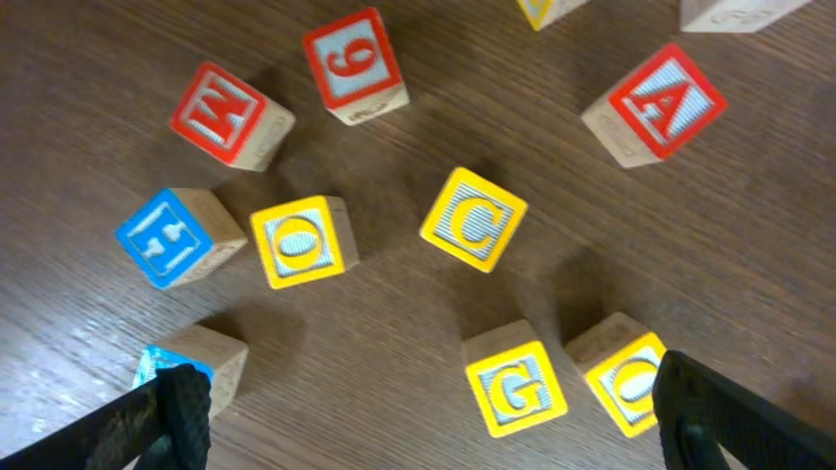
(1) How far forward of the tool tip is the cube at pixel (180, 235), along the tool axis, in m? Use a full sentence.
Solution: In the pointing direction, the distance still to close between the jaws and the cube at pixel (180, 235) is 0.075 m.
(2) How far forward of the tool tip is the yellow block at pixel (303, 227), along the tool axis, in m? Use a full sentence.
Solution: In the pointing direction, the distance still to close between the jaws and the yellow block at pixel (303, 227) is 0.073 m.
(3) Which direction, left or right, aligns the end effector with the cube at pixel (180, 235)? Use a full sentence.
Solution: In this image, the cube at pixel (180, 235) sits on the gripper's left.
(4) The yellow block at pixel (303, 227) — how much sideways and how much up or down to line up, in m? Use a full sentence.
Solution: The horizontal and vertical correction to target the yellow block at pixel (303, 227) is 0.042 m to the left and 0.005 m up.
